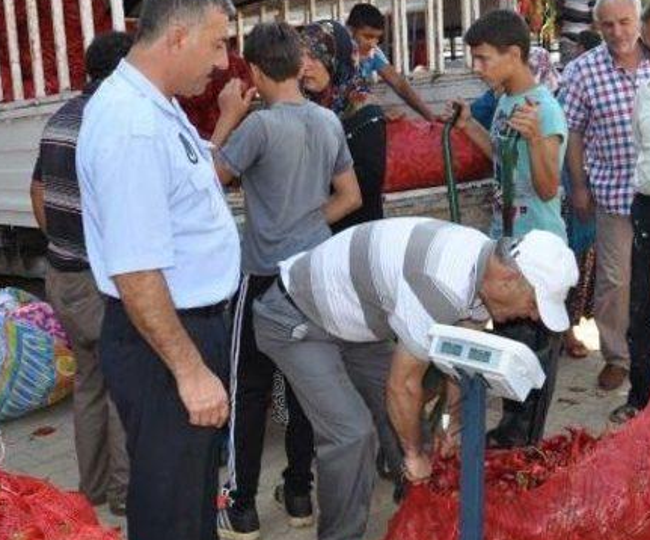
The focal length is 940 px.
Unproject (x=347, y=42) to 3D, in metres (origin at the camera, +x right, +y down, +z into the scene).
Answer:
(0.10, -0.95, 3.95)

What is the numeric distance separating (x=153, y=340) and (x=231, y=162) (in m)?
1.05

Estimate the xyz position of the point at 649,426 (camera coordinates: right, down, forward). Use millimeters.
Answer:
(902, 434, 2561)

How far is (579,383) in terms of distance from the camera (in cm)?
511

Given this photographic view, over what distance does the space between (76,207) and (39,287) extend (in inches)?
208

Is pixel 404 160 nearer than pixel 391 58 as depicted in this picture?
Yes

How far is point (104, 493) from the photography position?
398 centimetres

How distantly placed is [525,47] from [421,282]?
1.76 m

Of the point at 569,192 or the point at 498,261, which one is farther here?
the point at 569,192

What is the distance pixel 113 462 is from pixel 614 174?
2.70m

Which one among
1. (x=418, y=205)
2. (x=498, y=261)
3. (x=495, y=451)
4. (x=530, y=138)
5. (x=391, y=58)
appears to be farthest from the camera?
(x=391, y=58)

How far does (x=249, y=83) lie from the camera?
455 cm

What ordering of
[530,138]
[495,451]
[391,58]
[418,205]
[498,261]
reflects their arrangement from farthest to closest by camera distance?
[391,58] → [418,205] → [530,138] → [495,451] → [498,261]

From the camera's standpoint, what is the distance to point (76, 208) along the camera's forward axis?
3.47 meters

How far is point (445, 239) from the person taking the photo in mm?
2571

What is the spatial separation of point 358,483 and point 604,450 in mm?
834

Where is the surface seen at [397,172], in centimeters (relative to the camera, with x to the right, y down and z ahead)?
(36, -48, 461)

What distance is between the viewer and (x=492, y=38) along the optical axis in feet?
12.6

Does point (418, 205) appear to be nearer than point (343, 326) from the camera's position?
No

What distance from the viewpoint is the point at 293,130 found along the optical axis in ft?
10.7

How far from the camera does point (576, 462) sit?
273 cm

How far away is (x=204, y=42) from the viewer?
2.42 m

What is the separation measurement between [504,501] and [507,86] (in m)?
1.91
